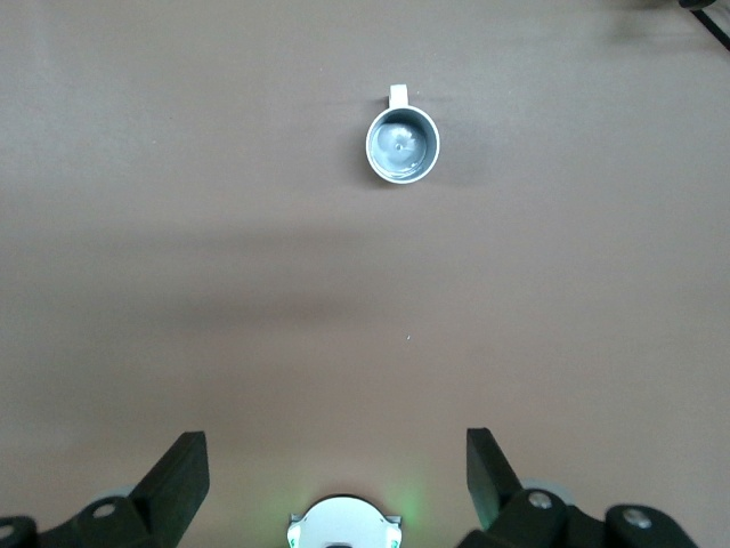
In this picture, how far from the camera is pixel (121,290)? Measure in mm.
636 mm
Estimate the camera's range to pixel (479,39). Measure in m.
0.543 m
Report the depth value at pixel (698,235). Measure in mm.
595 mm
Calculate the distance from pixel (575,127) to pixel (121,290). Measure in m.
0.664 m
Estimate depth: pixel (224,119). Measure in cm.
57.5 cm
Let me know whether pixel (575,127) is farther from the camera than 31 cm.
Yes
